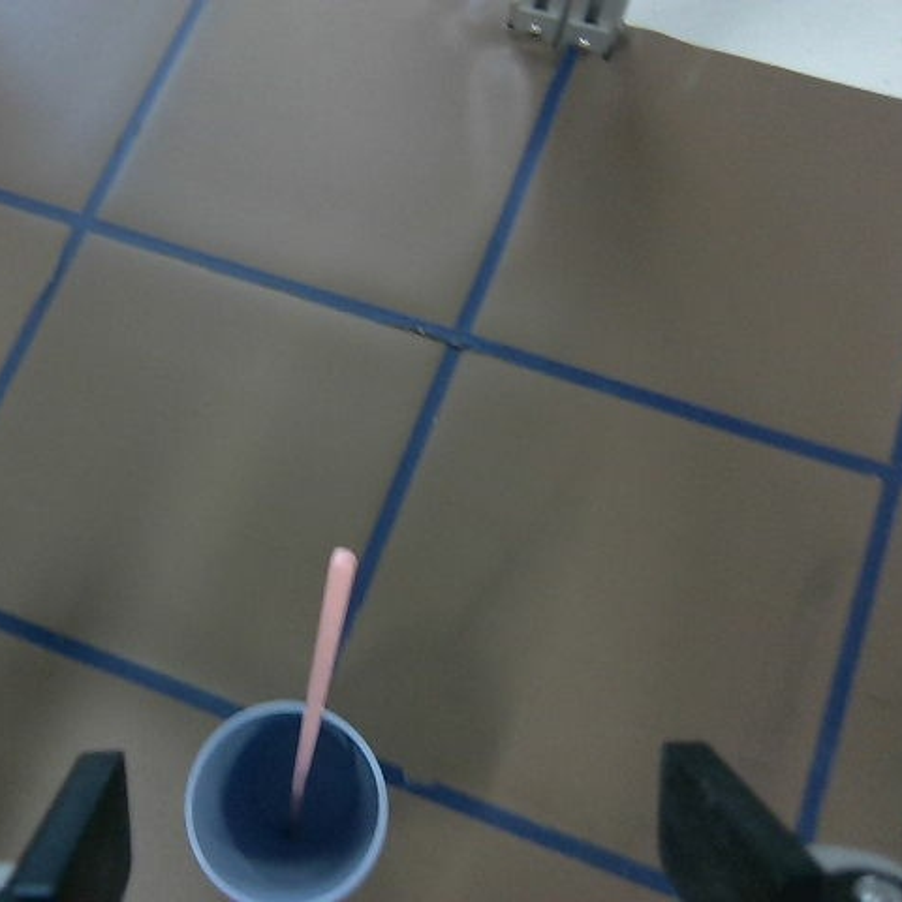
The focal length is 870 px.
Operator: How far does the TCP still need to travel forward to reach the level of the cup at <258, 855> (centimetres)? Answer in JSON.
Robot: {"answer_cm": 21.8}
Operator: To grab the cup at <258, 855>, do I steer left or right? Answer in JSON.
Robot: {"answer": "left"}
